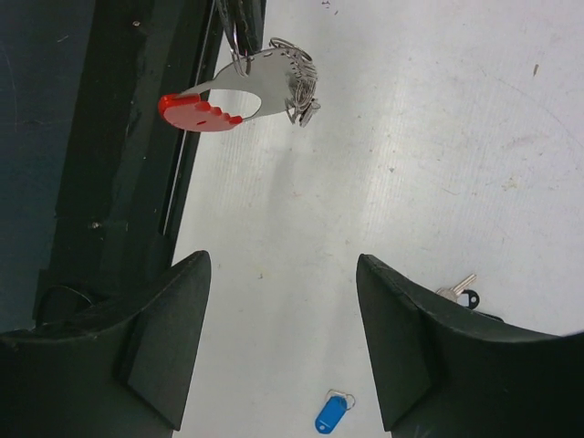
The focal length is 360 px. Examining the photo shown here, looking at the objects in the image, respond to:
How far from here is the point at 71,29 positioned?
1.406 ft

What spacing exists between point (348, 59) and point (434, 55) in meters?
0.10

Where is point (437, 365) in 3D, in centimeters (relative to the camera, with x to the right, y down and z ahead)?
(3.0, 3.0, 7.3)

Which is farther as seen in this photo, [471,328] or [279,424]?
[279,424]

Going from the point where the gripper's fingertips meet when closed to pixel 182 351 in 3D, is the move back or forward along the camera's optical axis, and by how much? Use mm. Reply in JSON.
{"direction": "back", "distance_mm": 35}

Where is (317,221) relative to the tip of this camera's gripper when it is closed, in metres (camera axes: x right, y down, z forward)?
(0.034, -0.015, 0.260)

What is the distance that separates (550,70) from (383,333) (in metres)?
0.42

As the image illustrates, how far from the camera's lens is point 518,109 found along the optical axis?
1.265 feet

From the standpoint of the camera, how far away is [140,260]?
431 mm

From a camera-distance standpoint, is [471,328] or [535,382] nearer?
[535,382]

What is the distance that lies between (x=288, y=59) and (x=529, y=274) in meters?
0.37

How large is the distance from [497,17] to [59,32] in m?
0.51

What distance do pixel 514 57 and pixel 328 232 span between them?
0.28m

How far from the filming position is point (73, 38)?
0.43 meters

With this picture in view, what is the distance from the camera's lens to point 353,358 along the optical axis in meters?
0.41

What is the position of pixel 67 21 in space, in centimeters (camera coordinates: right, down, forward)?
(-26.9, -23.7, 42.9)

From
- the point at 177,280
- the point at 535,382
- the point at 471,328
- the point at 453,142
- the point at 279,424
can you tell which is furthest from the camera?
the point at 279,424

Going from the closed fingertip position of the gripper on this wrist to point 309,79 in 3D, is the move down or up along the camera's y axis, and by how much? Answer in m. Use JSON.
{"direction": "up", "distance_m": 0.088}

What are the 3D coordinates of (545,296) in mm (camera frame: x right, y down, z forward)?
(279, 86, 388)

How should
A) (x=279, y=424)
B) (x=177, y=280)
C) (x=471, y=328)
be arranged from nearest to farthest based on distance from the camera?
(x=471, y=328) < (x=177, y=280) < (x=279, y=424)

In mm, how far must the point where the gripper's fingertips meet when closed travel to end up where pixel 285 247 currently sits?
264

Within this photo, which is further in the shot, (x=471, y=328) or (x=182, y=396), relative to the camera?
(x=182, y=396)

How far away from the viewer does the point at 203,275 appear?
14.4 centimetres

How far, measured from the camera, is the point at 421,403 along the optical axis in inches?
3.21

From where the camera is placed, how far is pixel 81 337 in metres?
0.06

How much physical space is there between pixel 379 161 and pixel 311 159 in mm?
75

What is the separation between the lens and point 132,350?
77 millimetres
